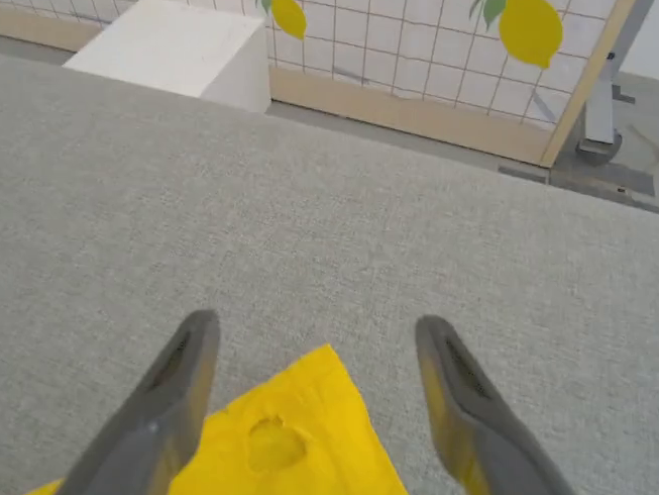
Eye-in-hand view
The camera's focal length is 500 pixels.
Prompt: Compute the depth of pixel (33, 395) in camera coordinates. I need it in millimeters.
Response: 169

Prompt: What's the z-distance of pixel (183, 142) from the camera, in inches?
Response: 10.7

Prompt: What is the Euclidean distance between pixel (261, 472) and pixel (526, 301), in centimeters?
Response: 12.8

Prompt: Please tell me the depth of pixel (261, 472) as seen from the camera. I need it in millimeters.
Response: 155

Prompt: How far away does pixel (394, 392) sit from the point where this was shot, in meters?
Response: 0.179

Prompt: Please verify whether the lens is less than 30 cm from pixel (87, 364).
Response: yes

